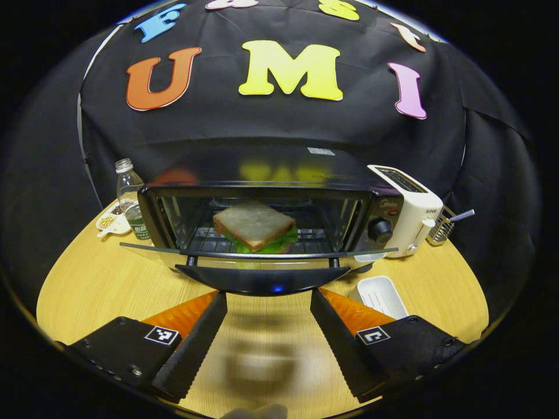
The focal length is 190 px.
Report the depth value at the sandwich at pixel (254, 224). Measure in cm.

27.1 cm

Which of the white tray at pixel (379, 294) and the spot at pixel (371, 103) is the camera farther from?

the spot at pixel (371, 103)

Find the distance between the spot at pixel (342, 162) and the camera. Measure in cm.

27.7 cm

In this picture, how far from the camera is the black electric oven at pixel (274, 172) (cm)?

21.0 cm

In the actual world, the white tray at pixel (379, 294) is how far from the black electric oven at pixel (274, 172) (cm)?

26.3 cm

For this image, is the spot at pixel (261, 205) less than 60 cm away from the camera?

yes

